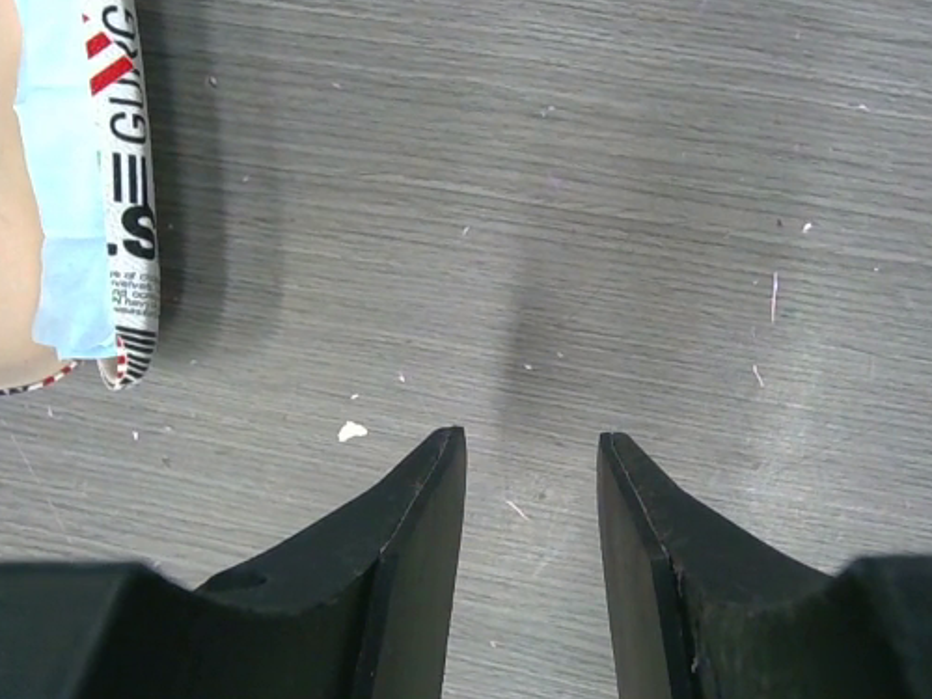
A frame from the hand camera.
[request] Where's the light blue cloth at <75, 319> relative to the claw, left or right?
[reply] left
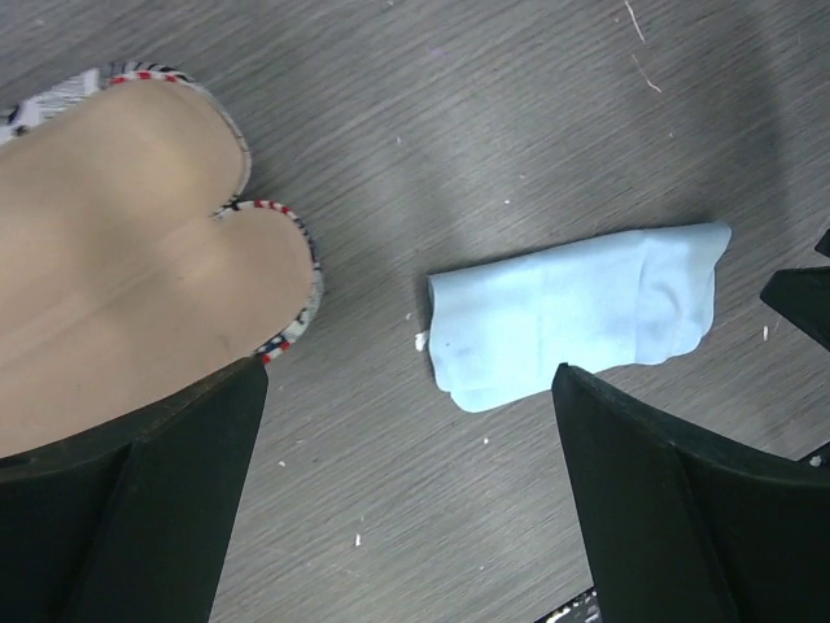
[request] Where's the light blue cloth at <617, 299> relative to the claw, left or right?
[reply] right
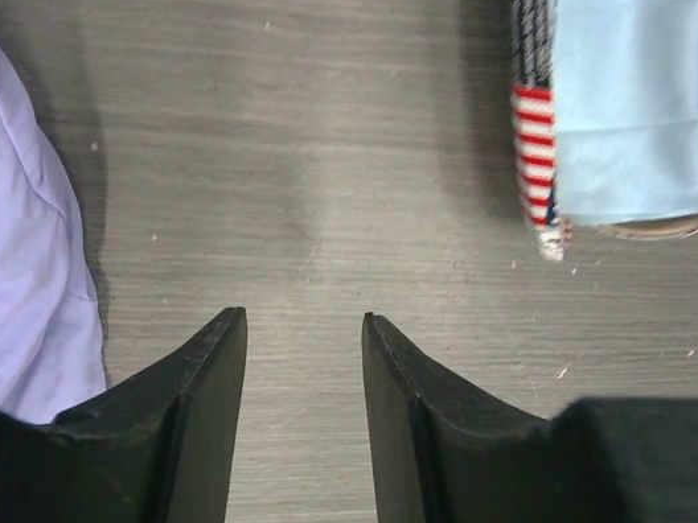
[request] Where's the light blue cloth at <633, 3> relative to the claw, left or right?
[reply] right
